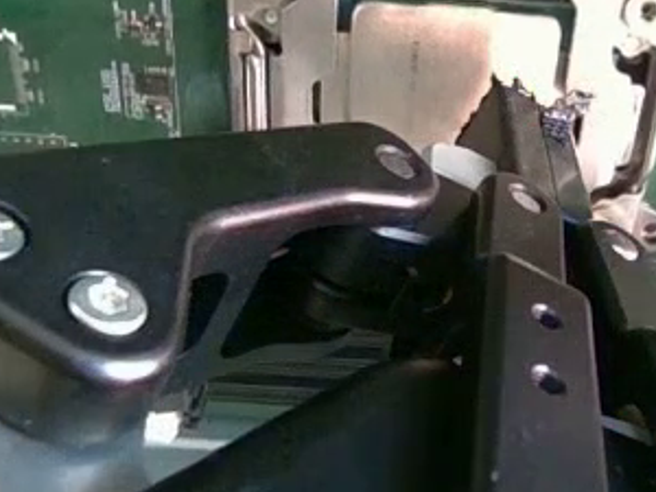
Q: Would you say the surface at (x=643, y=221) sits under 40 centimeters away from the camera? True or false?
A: true
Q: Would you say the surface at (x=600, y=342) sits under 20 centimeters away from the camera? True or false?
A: true
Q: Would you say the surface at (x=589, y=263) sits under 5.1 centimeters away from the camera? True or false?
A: false
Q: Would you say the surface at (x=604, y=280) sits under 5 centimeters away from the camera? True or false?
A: false
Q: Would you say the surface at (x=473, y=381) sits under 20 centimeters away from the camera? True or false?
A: true
